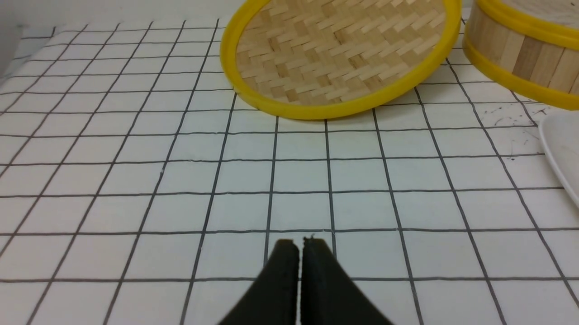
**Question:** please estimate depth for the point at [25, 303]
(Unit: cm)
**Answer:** 26.2

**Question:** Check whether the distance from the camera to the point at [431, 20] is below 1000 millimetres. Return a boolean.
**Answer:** True

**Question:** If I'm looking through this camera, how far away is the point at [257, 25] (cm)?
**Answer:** 50.1

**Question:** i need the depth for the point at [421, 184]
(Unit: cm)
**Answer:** 32.7

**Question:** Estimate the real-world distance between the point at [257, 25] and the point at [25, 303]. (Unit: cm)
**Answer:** 37.6

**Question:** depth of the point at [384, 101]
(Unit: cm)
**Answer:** 37.8

